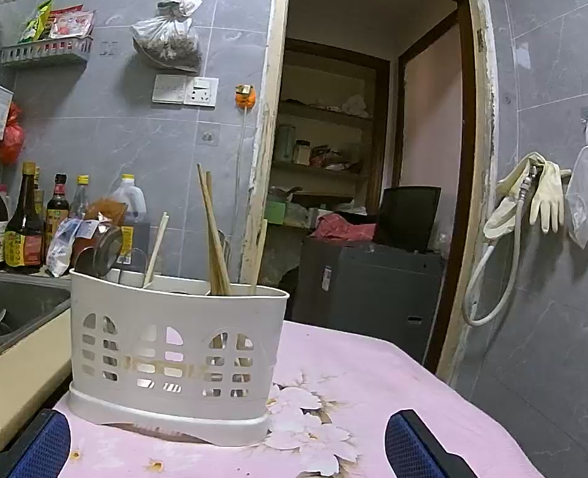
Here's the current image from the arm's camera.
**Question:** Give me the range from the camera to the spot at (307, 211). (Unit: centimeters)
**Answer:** Approx. 228.9 cm.

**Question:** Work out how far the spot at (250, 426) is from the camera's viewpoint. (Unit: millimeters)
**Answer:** Approx. 284 mm.

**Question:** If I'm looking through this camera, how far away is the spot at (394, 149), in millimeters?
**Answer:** Approx. 2213 mm.

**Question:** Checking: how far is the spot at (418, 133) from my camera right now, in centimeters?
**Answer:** Approx. 195.6 cm.

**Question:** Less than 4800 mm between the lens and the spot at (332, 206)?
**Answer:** Yes.

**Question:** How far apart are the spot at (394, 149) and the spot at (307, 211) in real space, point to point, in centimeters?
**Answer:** Approx. 66.9 cm.

